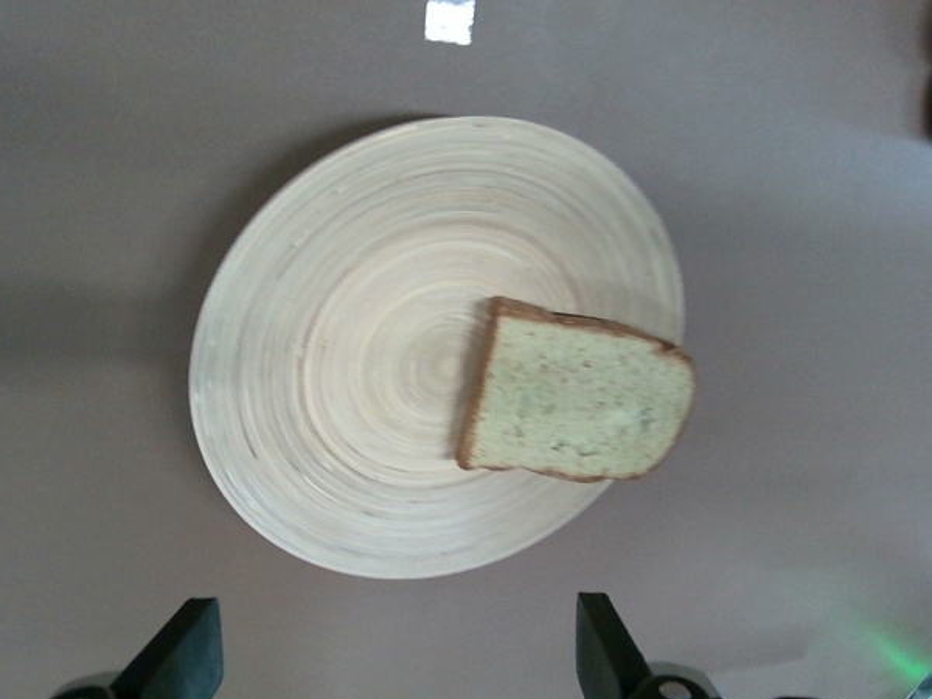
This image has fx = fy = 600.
side shift to align with the plate near (336, 340):
left 51mm
gripper tip distance to the brown crust near (502, 306):
227mm
measured fingertip distance to the bread near (581, 399):
250mm
the plate near (336, 340) camera distance:
353mm
